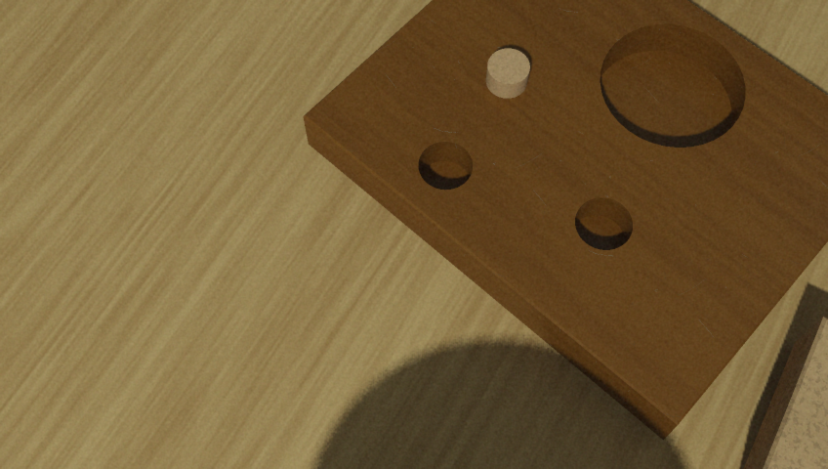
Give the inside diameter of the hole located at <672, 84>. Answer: 3.7 centimetres
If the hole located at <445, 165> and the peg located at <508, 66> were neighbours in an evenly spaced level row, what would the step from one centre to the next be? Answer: 3.0 centimetres
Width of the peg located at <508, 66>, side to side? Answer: 1.1 centimetres
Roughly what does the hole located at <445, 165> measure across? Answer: 1.4 centimetres
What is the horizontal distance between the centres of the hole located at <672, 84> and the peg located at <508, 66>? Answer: 4.3 centimetres
